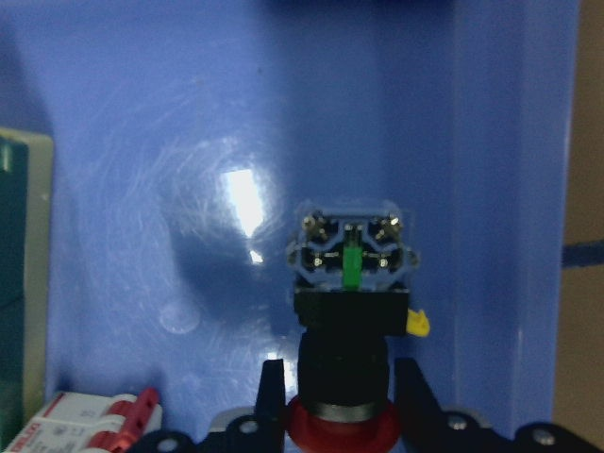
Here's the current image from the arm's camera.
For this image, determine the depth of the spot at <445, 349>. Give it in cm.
20.1 cm.
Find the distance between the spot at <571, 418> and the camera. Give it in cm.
21.2 cm.
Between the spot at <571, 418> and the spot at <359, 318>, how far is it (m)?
0.152 m.
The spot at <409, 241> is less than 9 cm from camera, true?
No.
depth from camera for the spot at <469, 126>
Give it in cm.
17.8 cm.
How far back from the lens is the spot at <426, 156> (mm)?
180 mm.
